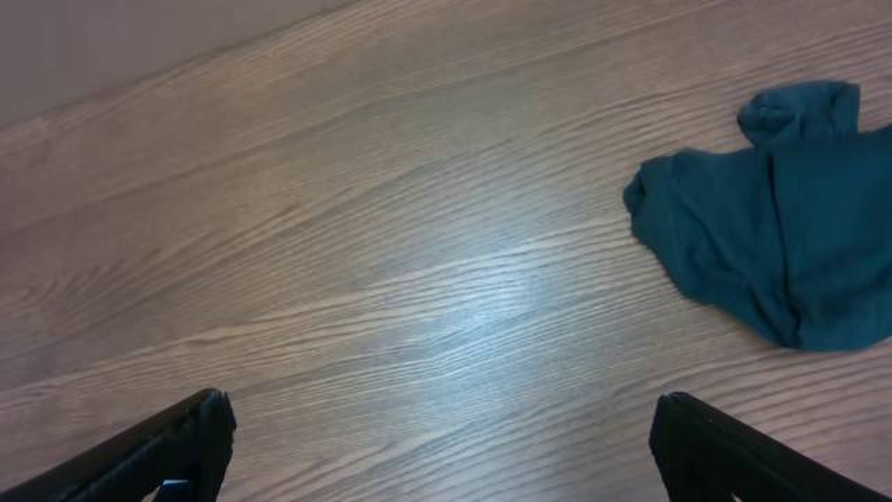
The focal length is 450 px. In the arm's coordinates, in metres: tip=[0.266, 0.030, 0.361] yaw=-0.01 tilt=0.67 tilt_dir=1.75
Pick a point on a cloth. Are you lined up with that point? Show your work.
Cloth: at (763, 223)
Going straight down, the gripper lands at: (496, 367)
Gap right in the image ~ 0.250 m
Gap up in the image ~ 0.133 m
Image right, in the arm's axes = (cos(yaw), sin(yaw)) = (cos(-0.01), sin(-0.01)) = (1.000, -0.010)
Image up, in the arm's axes = (-sin(yaw), cos(yaw)) = (0.010, 1.000)
Move = gap right * image right + gap up * image up = 0.250 * (1.000, -0.010) + 0.133 * (0.010, 1.000) = (0.251, 0.131) m
Target = tip + move = (0.266, 0.030) + (0.251, 0.131) = (0.517, 0.161) m
Distance to move = sqrt(0.251**2 + 0.131**2) = 0.283 m
Lined up (within 0.02 m)? 0.283 >= 0.02, so no
